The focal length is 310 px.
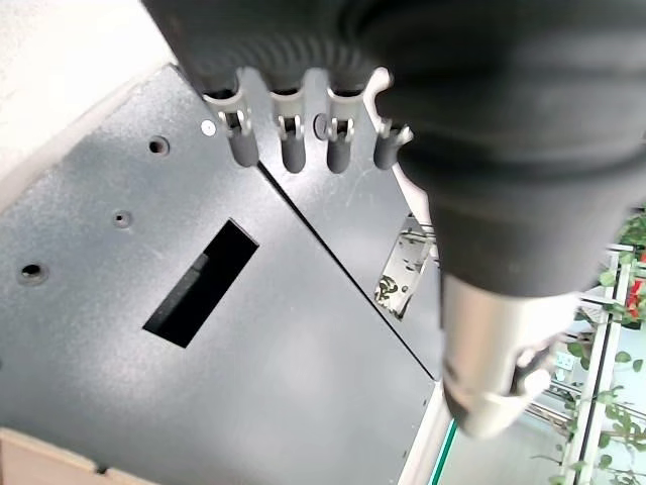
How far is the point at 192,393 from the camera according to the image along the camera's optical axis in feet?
0.726

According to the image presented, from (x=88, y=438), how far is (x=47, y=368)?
0.160 ft

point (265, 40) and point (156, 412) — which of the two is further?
point (156, 412)

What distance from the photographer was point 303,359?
300mm

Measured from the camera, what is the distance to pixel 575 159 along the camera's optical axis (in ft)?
0.154

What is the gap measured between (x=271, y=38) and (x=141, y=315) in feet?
0.588

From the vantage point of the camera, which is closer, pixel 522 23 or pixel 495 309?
pixel 522 23

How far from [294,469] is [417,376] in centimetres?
24.6

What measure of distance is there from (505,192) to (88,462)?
0.242 m

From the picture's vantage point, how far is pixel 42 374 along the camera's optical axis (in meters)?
0.160

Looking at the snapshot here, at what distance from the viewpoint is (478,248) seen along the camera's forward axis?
61 millimetres

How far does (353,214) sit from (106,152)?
8.64 inches

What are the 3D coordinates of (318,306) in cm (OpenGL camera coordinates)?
(-1.1, -4.5, -30.7)

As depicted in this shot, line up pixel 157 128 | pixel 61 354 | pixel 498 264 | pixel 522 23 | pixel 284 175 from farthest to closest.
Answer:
pixel 284 175 → pixel 157 128 → pixel 61 354 → pixel 498 264 → pixel 522 23

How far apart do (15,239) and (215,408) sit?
0.162 m

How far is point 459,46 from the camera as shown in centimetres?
4.6

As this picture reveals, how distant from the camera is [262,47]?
70mm

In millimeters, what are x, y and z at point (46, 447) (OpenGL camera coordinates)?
(-147, -97, -162)

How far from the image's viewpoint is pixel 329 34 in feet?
0.205

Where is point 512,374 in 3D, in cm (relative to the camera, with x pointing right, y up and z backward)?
(4.4, -2.7, -7.7)

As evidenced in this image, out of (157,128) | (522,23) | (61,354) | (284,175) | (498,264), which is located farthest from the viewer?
(284,175)

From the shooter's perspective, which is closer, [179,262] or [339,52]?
[339,52]

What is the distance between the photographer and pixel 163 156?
191 mm
